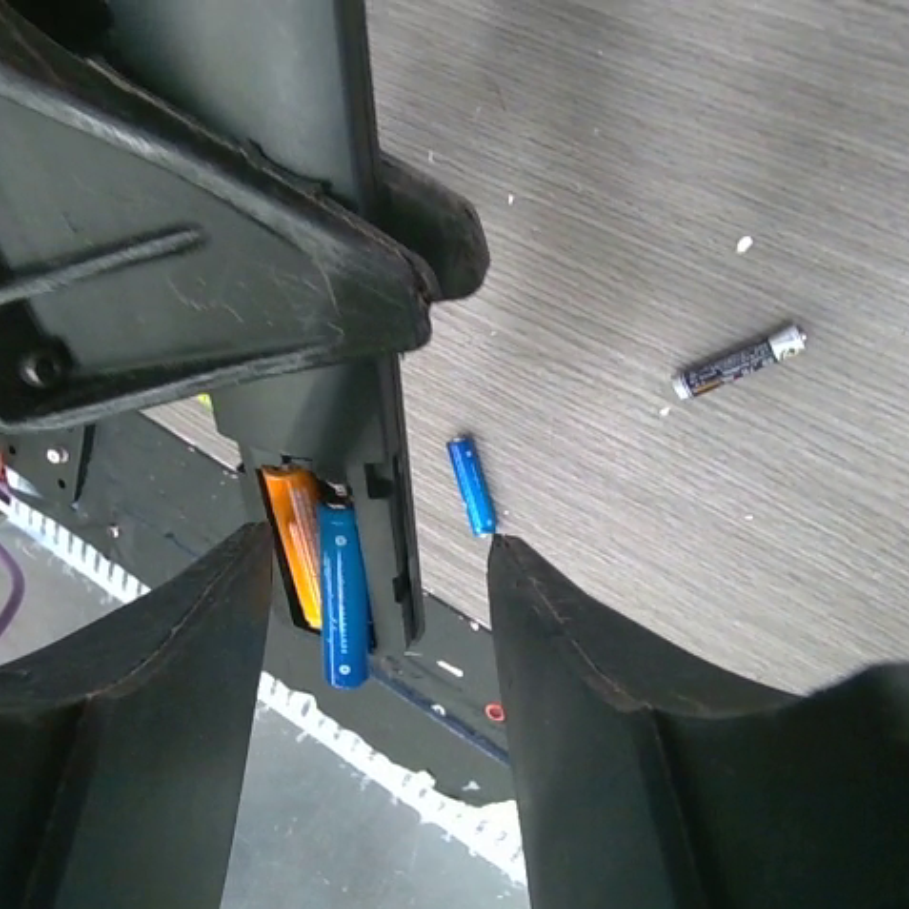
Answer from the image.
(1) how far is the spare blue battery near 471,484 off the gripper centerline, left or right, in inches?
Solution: 1.4 inches to the right
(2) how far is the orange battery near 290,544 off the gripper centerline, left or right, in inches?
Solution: 0.7 inches to the left
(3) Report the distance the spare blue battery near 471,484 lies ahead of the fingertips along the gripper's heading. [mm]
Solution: 105 millimeters
